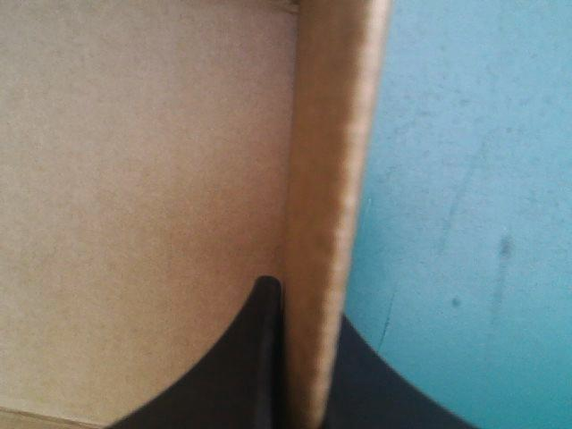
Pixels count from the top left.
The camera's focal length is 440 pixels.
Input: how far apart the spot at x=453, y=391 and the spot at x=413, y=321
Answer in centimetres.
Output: ~4.3 centimetres.
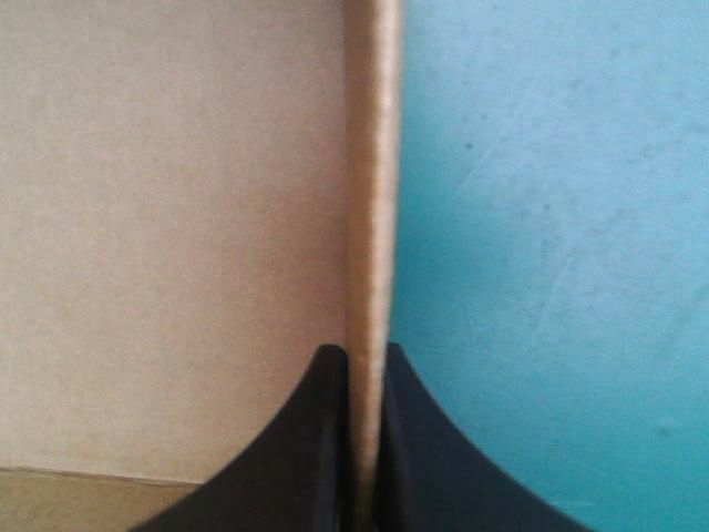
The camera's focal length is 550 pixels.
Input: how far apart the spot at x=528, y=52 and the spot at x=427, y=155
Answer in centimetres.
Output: ~4.1 centimetres.
